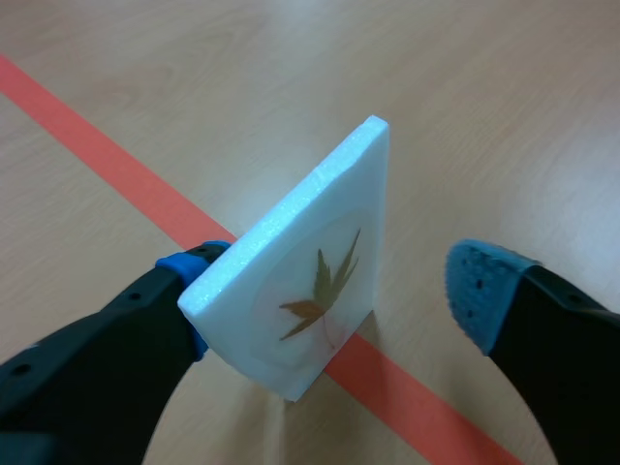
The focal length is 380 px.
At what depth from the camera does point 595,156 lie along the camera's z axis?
0.609 feet

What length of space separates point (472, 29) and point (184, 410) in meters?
0.270

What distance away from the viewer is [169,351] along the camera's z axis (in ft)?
0.307

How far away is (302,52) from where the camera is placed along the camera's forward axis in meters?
0.237

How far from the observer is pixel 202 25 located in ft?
0.843

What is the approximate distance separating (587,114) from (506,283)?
165 mm

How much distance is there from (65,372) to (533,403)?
0.100 meters

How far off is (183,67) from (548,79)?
0.217 meters

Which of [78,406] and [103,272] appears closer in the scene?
[78,406]

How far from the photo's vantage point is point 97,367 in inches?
2.87

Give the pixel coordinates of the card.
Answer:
(310,282)

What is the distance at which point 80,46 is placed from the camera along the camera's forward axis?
0.249 m

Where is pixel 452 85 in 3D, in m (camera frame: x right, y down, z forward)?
(0.080, -0.088, 0.216)

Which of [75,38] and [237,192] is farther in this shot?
[75,38]

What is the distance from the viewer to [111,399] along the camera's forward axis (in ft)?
0.252

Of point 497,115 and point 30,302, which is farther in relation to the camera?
point 497,115

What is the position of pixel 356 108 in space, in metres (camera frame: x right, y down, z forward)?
(0.024, -0.073, 0.210)

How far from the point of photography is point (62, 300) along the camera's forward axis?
0.157 m
